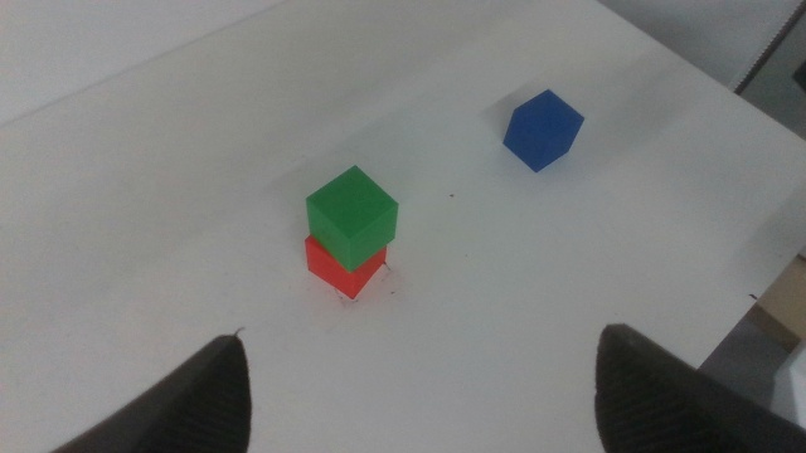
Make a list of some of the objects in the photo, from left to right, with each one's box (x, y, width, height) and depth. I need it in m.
1. red cube: [305, 235, 82, 64]; 0.473 m
2. green cube: [306, 166, 92, 106]; 0.419 m
3. blue cube: [504, 91, 80, 81]; 0.538 m

